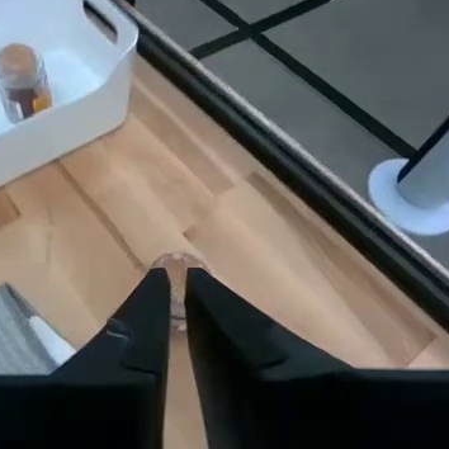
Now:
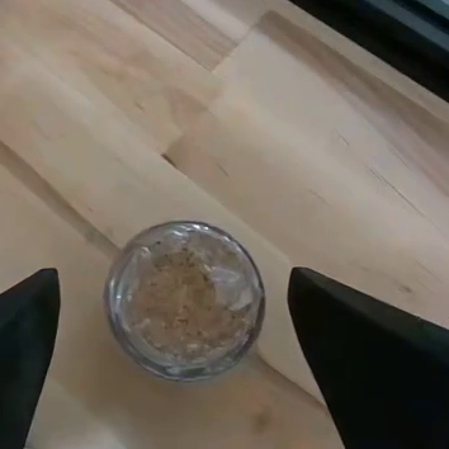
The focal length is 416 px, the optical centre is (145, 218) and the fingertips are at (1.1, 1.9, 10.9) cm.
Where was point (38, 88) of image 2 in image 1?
[125, 187]
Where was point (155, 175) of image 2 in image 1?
[177, 242]
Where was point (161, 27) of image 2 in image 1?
[195, 169]
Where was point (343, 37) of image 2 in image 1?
[292, 193]
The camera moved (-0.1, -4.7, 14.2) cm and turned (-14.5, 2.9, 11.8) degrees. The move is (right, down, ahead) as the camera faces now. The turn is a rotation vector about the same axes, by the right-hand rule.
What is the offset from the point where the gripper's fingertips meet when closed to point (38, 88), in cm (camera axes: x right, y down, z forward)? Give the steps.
Same point in image 1: (125, 187)
Lens distortion: small
With the camera's turn undone = (125, 187) rotated by (14.5, -2.9, -11.8) degrees = (85, 84)
Shift in x = 85 - 38 = 47 px
Pixels from centre = 85 - 145 = -60 px
Depth = (focal length * move right - pixels from centre * move ahead) / shift = (416 * (-0.1) - (-60) * 14.2) / 47 = (-41.6 - (-852)) / 47 = 810.4 / 47 = 17.2 cm
Right of the camera = (x - centre x) * depth / focal length = (38 - 145) * 17.2 / 416 = -4.4 cm
Down from the camera = (y - centre y) * depth / focal length = (88 - 218) * 17.2 / 416 = -5.4 cm
Offset = (right, down, depth) - fingertips = (-4.4, -5.4, 17.2) - (1.1, 1.9, 10.9) = (-5.5, -7.3, 6.3) cm
Between the fingers? no
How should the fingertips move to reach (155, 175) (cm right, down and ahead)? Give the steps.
Same point in image 1: (177, 242)
Lens distortion: small
With the camera's turn undone = (177, 242) rotated by (14.5, -2.9, -11.8) degrees = (150, 131)
Shift in y = 131 - 175 = -44 px
Pixels from centre = 131 - 218 = -87 px
Depth = (focal length * move down - pixels from centre * move ahead) / shift = (416 * (-4.7) - (-87) * 14.2) / (-44) = (-1955.2 - (-1235.4)) / (-44) = -719.8 / (-44) = 16.4 cm
Right of the camera = (x - centre x) * depth / focal length = (155 - 145) * 16.4 / 416 = 0.4 cm
Down from the camera = (y - centre y) * depth / focal length = (175 - 218) * 16.4 / 416 = -1.7 cm
Offset = (right, down, depth) - fingertips = (0.4, -1.7, 16.4) - (1.1, 1.9, 10.9) = (-0.7, -3.6, 5.5) cm
Between the fingers? no
